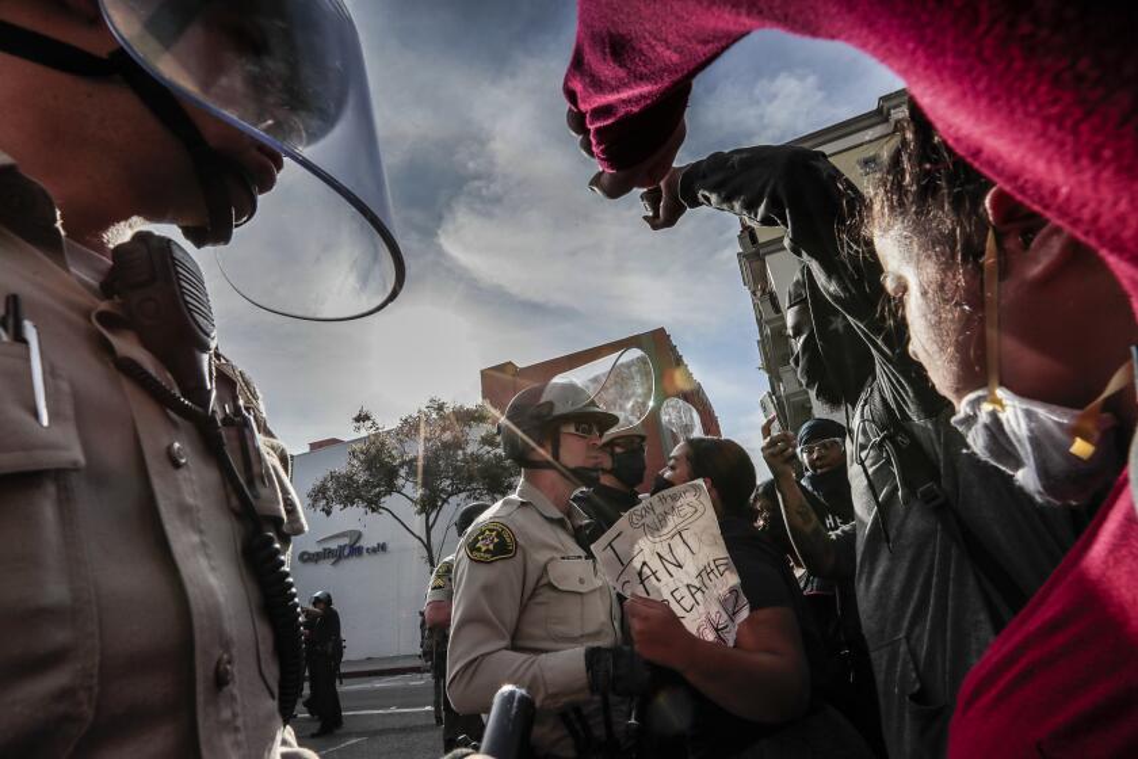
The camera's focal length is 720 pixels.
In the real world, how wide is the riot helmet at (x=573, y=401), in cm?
23.4 cm.
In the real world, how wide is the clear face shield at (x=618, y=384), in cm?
21.1 cm.
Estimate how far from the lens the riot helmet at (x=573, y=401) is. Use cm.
150.5 cm.
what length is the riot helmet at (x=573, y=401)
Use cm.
36.8 cm.
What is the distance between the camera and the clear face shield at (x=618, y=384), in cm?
160.1 cm.
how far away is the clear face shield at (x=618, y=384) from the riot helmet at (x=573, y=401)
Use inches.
5.7 in.
